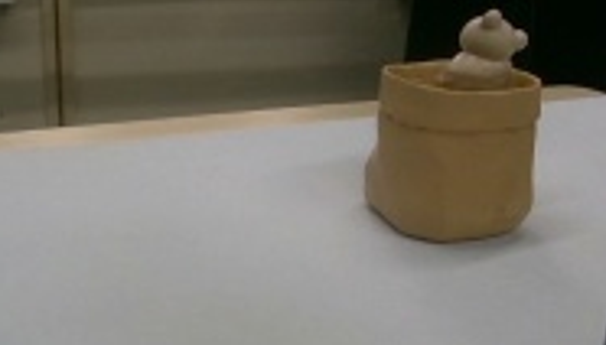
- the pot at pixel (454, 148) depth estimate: 0.345 meters
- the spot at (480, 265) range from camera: 0.347 meters
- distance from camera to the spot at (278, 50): 1.720 meters
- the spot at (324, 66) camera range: 1.792 meters
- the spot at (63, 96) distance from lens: 1.504 meters
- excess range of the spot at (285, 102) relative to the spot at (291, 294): 1.472 meters
